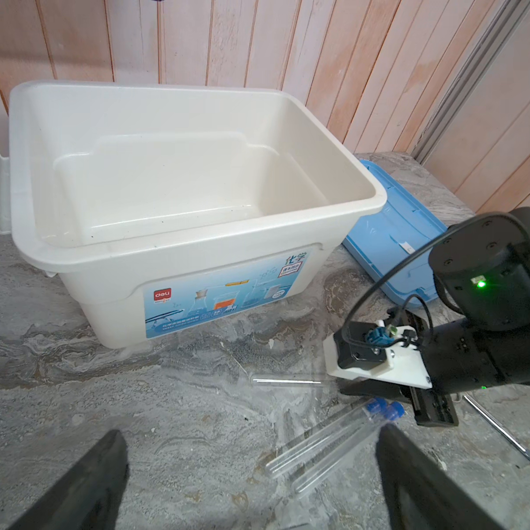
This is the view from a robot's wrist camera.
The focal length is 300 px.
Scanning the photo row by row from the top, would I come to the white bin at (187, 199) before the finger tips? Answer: Yes.
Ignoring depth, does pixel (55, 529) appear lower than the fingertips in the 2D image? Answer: Yes.
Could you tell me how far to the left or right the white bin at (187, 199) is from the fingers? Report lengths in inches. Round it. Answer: Approximately 4 inches to the left.
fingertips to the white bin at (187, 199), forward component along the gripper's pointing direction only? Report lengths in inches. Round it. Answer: 16 inches along the approach axis.
